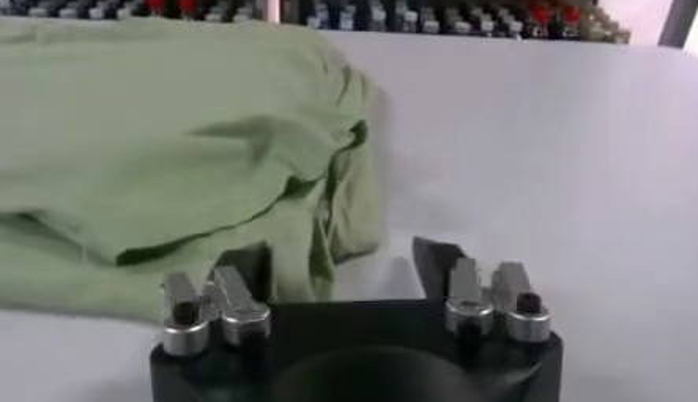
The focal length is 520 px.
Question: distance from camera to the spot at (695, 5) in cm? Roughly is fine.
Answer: 111 cm

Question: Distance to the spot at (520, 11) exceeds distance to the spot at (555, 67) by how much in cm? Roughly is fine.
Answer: 95 cm

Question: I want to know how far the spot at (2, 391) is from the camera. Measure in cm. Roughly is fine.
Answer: 19 cm

